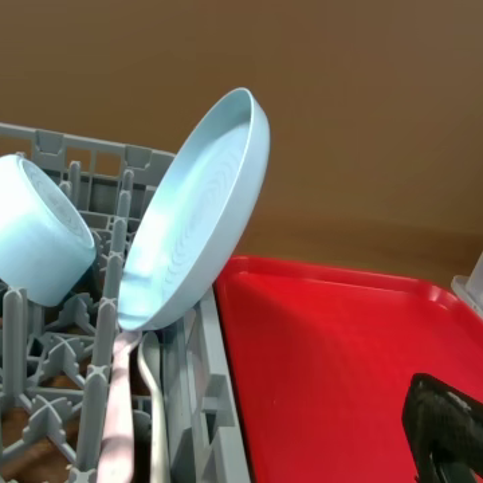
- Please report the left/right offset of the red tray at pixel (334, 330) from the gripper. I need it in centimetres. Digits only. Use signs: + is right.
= 13.5
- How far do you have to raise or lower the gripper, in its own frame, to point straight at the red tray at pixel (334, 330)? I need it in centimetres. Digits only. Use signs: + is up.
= -19.1
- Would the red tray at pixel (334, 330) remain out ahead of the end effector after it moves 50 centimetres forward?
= no
